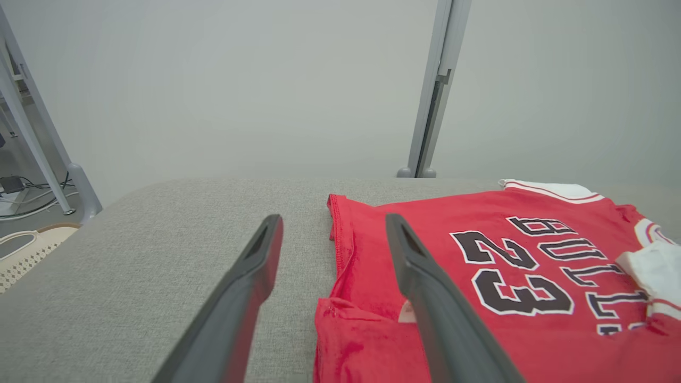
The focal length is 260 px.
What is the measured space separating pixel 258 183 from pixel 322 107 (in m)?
0.352

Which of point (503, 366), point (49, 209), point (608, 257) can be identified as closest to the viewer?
point (503, 366)

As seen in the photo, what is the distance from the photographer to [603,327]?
193mm

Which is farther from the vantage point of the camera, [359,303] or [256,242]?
[359,303]

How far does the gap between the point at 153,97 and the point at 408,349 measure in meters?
0.777

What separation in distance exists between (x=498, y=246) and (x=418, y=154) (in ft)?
1.734

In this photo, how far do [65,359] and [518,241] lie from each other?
404 mm

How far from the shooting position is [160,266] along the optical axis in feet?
0.801

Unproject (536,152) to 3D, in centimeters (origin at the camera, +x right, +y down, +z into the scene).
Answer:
(57.2, -14.8, 74.6)

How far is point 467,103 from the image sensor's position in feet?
2.195

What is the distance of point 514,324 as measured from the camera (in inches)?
7.71

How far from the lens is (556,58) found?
2.005ft

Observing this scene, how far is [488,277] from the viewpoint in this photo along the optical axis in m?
0.228

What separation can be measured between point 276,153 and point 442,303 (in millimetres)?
710

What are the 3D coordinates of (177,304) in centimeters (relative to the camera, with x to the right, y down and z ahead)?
(-13.3, 8.3, 20.9)

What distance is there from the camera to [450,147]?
73.4 centimetres

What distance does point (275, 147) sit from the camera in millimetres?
716

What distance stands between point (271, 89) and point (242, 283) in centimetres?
65.7

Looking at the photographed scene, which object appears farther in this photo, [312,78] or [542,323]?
[312,78]

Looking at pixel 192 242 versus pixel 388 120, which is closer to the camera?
pixel 192 242

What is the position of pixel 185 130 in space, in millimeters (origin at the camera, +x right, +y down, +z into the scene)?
(-411, -193, 679)

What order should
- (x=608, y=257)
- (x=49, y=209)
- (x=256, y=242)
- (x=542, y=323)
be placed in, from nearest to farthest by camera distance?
1. (x=256, y=242)
2. (x=542, y=323)
3. (x=608, y=257)
4. (x=49, y=209)

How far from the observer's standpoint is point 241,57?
59.6 cm
